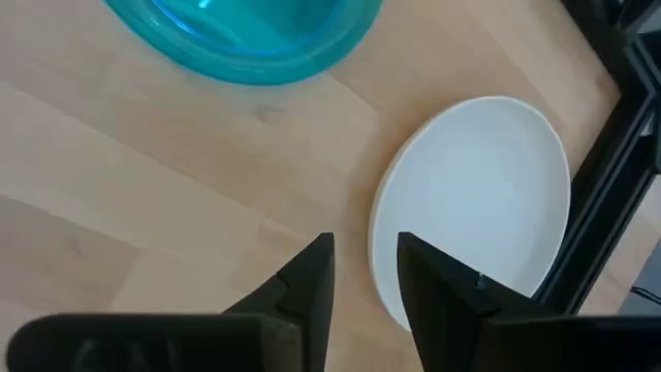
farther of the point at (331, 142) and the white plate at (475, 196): the white plate at (475, 196)
